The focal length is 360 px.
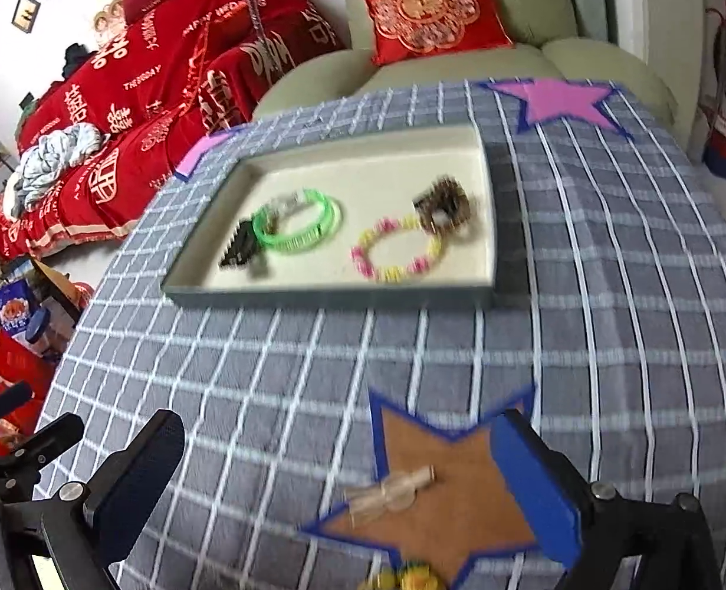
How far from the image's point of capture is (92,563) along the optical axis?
38 mm

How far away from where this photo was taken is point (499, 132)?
36.6cm

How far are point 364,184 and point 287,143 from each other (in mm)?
191

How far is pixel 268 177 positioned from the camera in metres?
0.429

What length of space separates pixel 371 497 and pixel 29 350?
0.838 meters

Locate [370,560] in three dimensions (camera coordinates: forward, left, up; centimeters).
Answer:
(16.6, -0.7, -15.1)

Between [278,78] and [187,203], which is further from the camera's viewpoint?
[278,78]

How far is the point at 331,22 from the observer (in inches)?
53.81

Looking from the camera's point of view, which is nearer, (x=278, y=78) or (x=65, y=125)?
(x=278, y=78)

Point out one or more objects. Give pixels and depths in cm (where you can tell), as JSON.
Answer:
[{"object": "brown star", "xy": [439, 504], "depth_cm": 17.8}, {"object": "pink-and-yellow beaded bracelet", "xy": [396, 256]}, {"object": "tray", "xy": [327, 294], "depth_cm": 25.7}, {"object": "clear hairpin", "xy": [393, 491]}, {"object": "translucent green bangle", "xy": [298, 225]}, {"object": "dark clip", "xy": [240, 251], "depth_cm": 32.8}]

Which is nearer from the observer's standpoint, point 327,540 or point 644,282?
point 327,540

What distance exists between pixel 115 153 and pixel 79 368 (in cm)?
134.3

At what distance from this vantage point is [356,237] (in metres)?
0.317

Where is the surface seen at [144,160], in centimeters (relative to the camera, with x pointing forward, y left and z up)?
(112.7, 81.4, 52.2)

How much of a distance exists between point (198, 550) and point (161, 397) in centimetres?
14.0

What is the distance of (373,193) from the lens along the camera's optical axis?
34.9 cm

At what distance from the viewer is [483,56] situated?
75.7cm

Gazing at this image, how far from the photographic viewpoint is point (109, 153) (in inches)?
50.41
